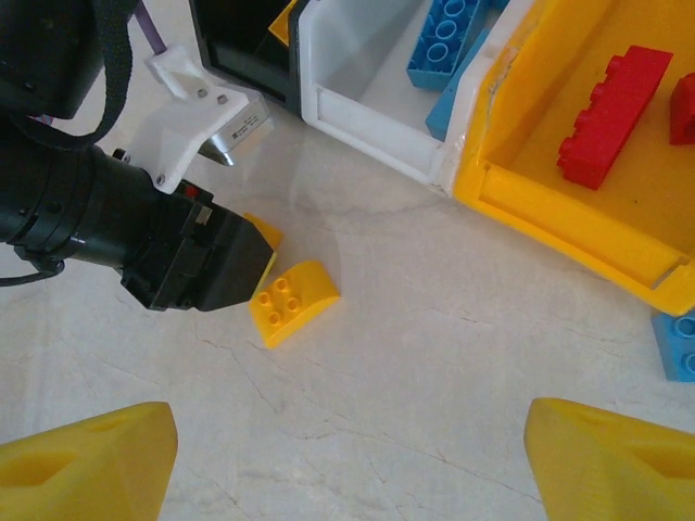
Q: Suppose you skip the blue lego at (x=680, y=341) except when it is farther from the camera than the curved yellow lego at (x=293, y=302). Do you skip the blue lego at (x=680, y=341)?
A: Yes.
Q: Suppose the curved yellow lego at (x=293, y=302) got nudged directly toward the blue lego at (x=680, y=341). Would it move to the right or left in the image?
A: Right.
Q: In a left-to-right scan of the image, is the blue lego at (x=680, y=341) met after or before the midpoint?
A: After.
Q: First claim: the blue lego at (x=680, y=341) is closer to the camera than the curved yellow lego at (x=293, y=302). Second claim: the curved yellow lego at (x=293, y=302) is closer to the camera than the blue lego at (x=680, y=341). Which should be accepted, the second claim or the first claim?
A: The first claim.
